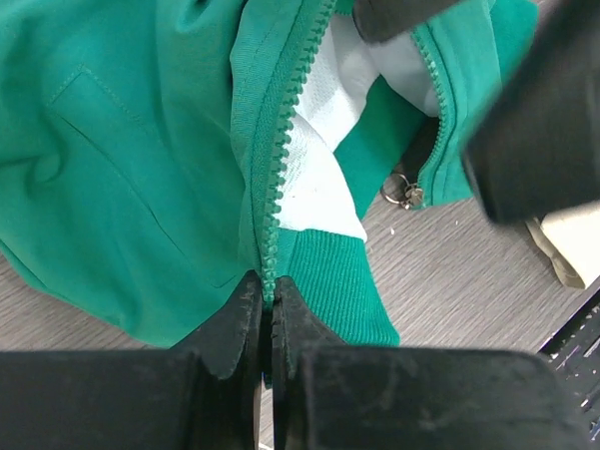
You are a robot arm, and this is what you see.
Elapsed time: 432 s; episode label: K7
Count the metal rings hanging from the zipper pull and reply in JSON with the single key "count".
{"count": 1}
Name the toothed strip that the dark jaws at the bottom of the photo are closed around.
a green zipper edge
How much distance separates the camera from the spot at (307,146) (centimeters)? A rough figure will do. Reply in plain English.
The spot at (307,146) is at a depth of 16 cm.
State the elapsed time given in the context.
The elapsed time is 432 s.
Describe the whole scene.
Dark gripper jaws at the bottom pinch the toothed edge of a green zip-up garment with white inside. The fabric lies on a greyish wood-grain surface, and more dark, blurry gripper parts reach in from the upper right. A beige object and a black item are partly visible at the right edge.
Farther one, the spot at (125,255) or the metal zipper slider near (402,193)? Reply in plain English.
Of the spot at (125,255) and the metal zipper slider near (402,193), the one farther from the camera is the metal zipper slider near (402,193).
The spot at (67,298) to the metal zipper slider near (402,193), how far (centimeters)? A rough figure will do. Reply in plain English.
The distance separating the spot at (67,298) and the metal zipper slider near (402,193) is roughly 20 cm.
